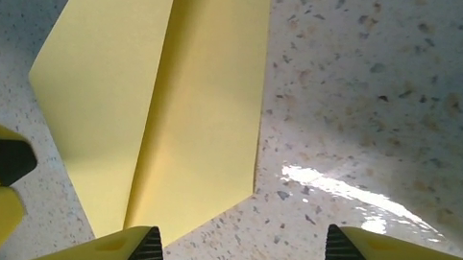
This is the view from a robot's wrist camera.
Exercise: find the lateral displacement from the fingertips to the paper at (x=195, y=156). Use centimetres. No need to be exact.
Left 2 centimetres
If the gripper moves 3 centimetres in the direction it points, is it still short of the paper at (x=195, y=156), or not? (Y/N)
Y
